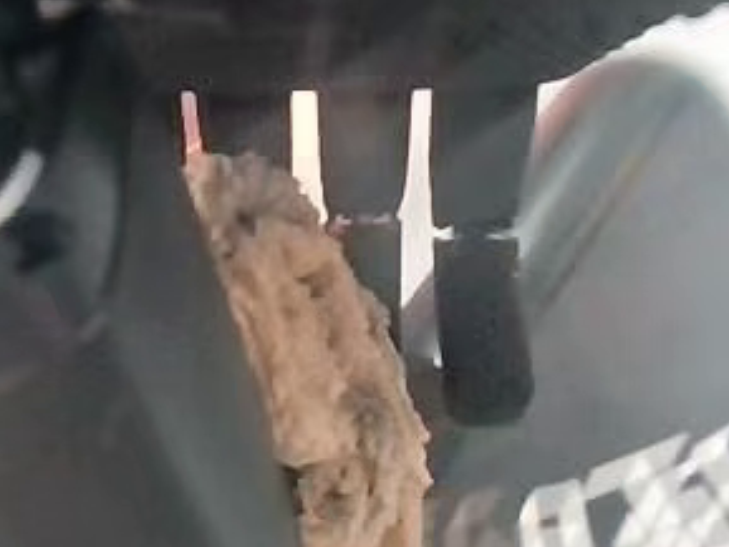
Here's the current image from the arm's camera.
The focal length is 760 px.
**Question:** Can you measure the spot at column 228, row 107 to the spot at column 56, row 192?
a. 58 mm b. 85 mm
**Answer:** a. 58 mm

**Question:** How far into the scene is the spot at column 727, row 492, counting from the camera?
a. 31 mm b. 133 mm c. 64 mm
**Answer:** b. 133 mm

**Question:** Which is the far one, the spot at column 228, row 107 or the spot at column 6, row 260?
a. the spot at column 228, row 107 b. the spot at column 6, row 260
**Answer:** a. the spot at column 228, row 107

